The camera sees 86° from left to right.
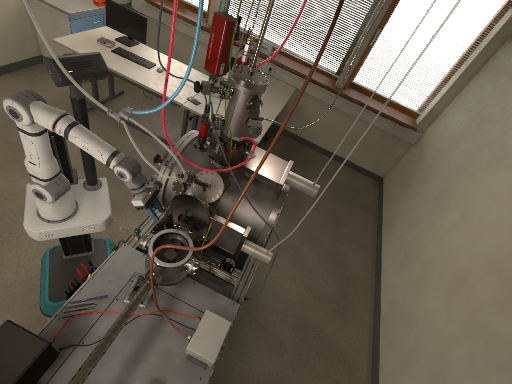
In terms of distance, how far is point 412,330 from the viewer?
2.036 meters

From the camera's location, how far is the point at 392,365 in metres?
2.058

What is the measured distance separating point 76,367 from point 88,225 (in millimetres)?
589

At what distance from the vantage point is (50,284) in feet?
5.669

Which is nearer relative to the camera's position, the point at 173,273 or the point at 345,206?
the point at 173,273

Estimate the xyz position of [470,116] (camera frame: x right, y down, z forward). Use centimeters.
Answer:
(207.2, -72.9, 266.7)

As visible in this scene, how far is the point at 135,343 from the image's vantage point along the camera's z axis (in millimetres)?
1110

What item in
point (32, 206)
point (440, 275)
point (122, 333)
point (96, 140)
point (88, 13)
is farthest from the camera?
point (88, 13)

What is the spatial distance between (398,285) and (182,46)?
3.961m

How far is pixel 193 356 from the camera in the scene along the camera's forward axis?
3.677 ft

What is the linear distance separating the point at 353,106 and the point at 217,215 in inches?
114.72

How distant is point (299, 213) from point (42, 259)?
2.361m

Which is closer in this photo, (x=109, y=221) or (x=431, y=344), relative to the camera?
(x=109, y=221)

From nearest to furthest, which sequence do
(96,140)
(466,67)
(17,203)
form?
(96,140)
(17,203)
(466,67)

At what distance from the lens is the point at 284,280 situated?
255.3cm

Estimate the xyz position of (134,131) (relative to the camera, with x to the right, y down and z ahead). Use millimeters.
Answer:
(-1436, -715, 3264)

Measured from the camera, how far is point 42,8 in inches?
122.44

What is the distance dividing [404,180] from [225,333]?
3.019 metres

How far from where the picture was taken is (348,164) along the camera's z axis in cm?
412.1

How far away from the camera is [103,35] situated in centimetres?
302.4

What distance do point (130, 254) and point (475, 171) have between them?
8.444 ft

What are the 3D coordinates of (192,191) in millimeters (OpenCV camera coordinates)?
(-292, -2, 1269)

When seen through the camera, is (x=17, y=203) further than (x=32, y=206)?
Yes
